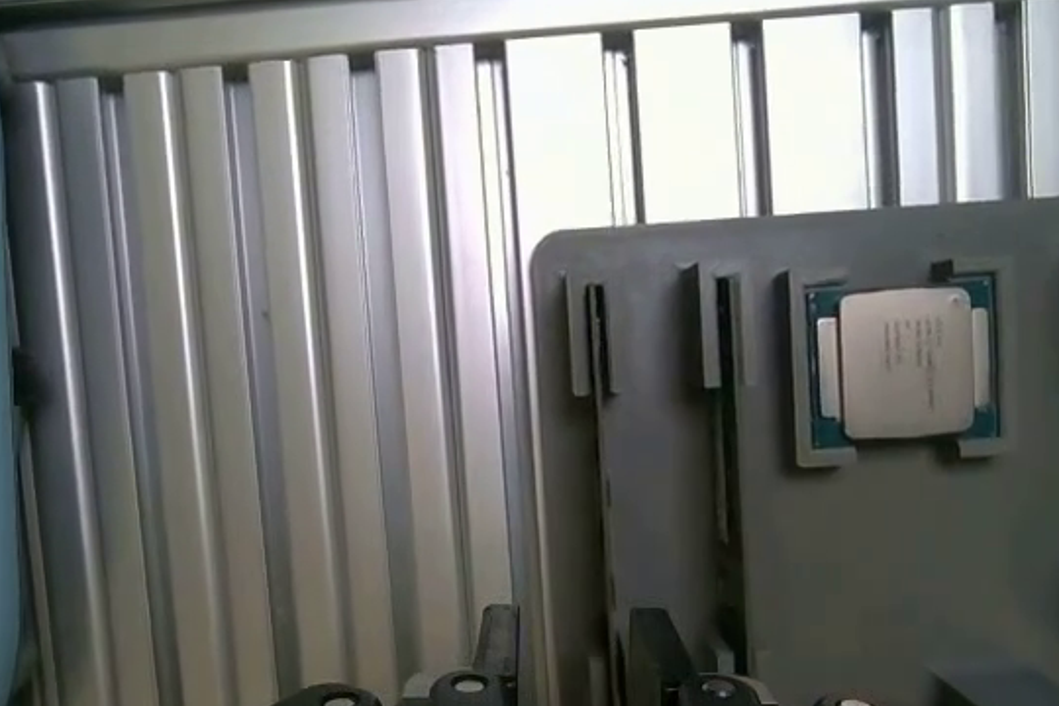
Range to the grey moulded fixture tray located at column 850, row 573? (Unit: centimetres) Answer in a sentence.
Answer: Seen from the camera, the grey moulded fixture tray located at column 850, row 573 lies at a depth of 23.8 cm.
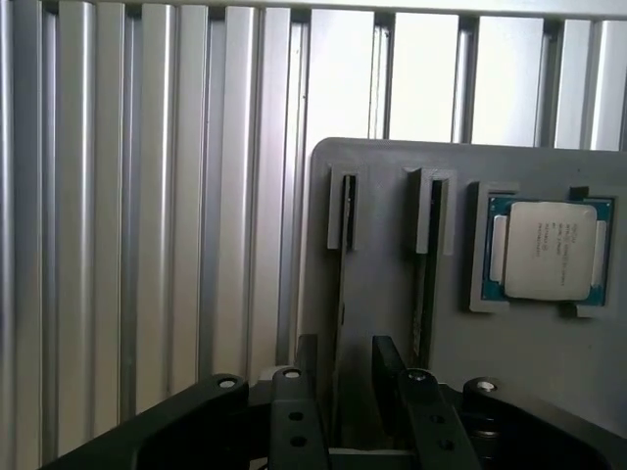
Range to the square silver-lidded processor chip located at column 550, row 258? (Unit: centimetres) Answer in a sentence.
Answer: Seen from the camera, the square silver-lidded processor chip located at column 550, row 258 lies at a depth of 16.6 cm.
